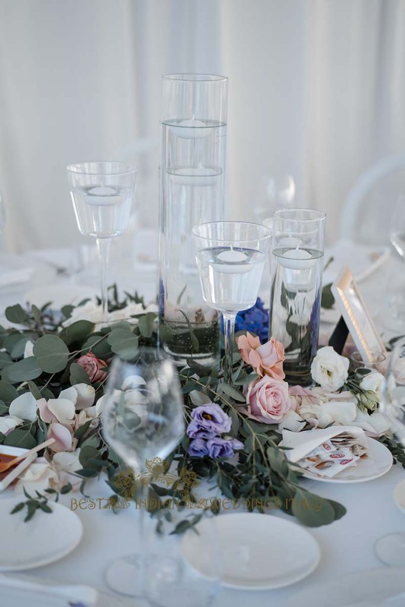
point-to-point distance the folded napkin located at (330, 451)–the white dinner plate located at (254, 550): 0.2 m.
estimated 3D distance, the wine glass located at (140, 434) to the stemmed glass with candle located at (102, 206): 0.5 m.
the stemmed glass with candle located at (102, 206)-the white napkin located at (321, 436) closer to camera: The white napkin.
